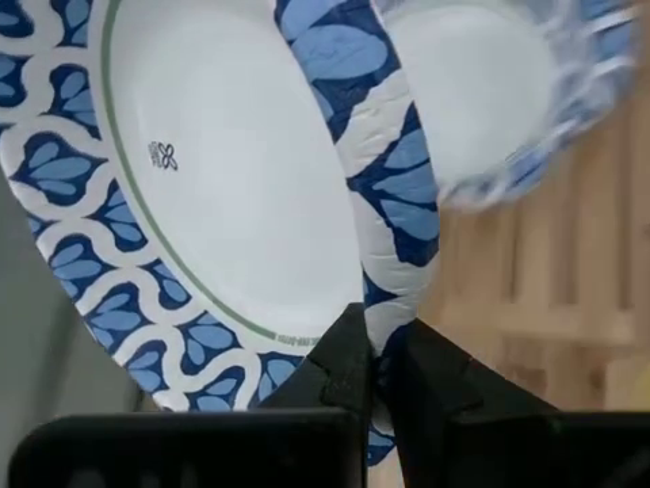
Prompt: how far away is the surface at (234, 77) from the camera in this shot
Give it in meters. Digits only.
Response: 0.145

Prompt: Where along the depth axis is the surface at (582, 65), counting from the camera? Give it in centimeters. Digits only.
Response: 29.2

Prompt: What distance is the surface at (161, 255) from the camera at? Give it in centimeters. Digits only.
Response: 18.3

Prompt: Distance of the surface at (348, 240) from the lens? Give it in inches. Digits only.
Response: 5.5

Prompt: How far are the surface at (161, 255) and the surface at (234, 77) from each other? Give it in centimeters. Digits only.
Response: 8.0

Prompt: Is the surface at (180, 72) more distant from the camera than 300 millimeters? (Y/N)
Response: N

